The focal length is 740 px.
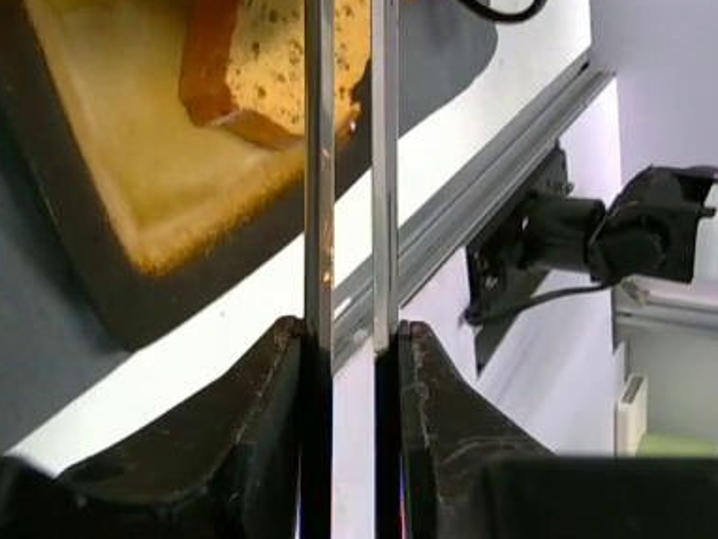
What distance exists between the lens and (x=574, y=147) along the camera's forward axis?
714 millimetres

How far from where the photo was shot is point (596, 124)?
765 mm

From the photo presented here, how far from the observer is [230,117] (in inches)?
11.76

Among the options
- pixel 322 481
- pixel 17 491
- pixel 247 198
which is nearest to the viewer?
pixel 17 491

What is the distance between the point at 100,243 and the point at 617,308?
0.784 meters

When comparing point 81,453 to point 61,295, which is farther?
point 81,453

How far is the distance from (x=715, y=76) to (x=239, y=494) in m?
0.798

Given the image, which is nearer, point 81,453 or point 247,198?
point 81,453

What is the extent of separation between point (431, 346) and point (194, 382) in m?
0.228

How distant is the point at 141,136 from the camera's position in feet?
0.920

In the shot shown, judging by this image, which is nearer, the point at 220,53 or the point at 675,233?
the point at 220,53

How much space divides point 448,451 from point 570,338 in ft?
2.451

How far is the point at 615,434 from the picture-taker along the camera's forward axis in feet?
3.311

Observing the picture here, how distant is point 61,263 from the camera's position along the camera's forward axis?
261mm

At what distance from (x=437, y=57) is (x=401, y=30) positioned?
44 mm

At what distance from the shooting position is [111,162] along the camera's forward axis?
26.9cm

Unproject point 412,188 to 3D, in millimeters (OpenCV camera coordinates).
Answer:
(35, -52, 475)

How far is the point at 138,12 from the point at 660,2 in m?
0.623

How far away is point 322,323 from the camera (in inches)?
5.29

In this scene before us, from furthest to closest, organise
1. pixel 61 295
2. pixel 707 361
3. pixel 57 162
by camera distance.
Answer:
pixel 707 361 > pixel 61 295 > pixel 57 162

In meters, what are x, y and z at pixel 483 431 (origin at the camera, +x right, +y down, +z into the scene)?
(0.015, 0.019, 0.088)

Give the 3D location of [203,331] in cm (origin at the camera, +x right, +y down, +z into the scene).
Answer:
(-6.9, 2.8, 33.5)

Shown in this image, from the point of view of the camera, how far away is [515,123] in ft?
1.970
